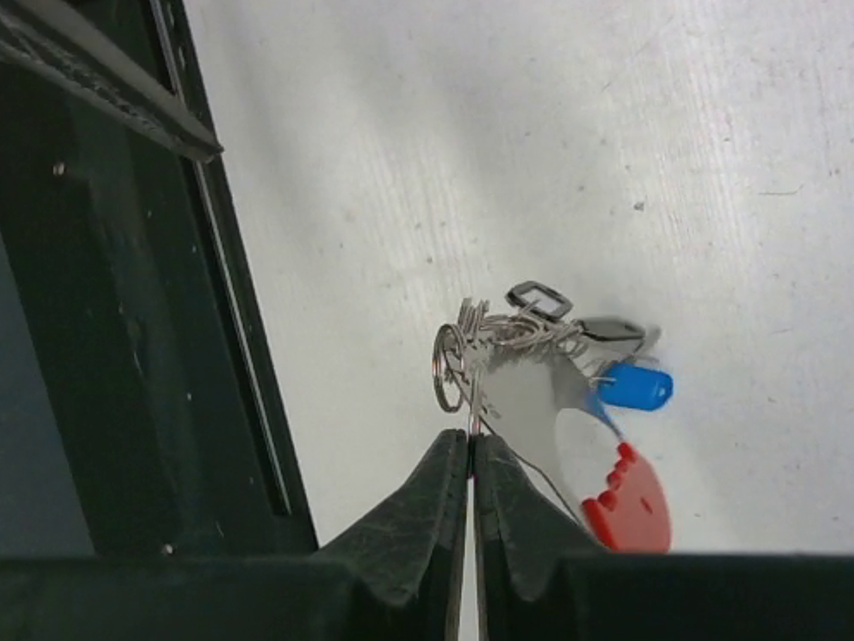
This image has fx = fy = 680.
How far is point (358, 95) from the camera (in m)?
0.367
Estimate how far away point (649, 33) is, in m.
0.334
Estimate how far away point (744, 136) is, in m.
0.333
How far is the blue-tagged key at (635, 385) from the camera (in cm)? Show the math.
True size ~ 3.8 cm
Endpoints: (600, 380), (671, 392)
Apparent size = sqrt((671 - 600)**2 + (392 - 380)**2) = 72 px
Depth = focal length * true size / apparent size = 680 * 3.8 / 72 = 35.9 cm
